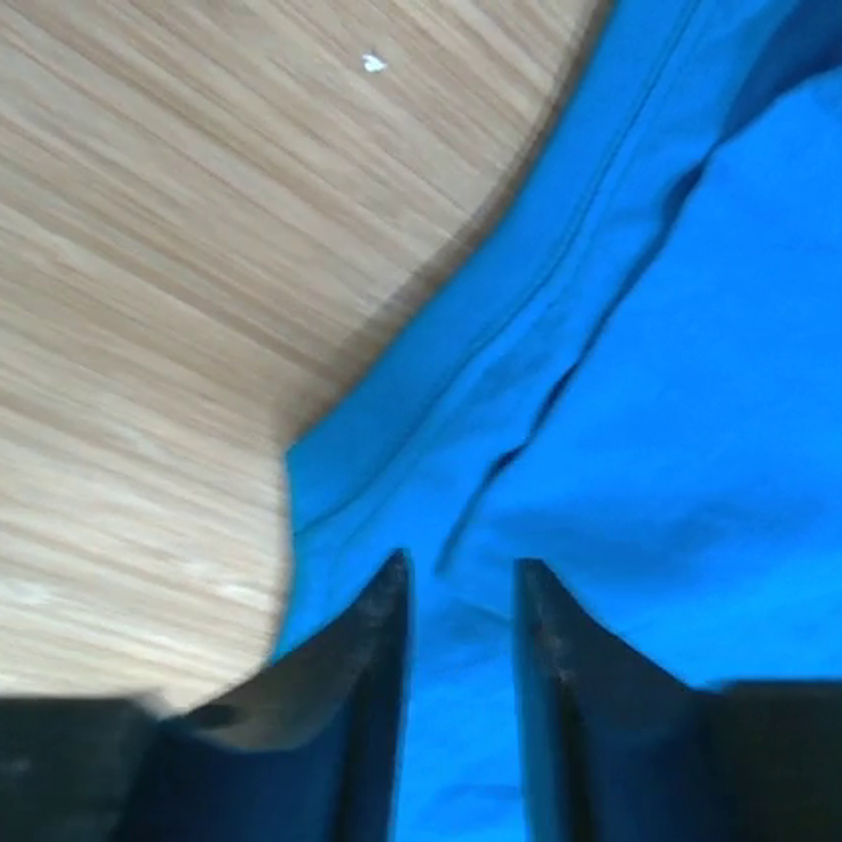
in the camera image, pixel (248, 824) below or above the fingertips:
below
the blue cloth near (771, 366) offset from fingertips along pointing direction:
6.9 cm
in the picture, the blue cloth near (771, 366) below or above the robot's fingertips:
above
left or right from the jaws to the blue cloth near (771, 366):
right
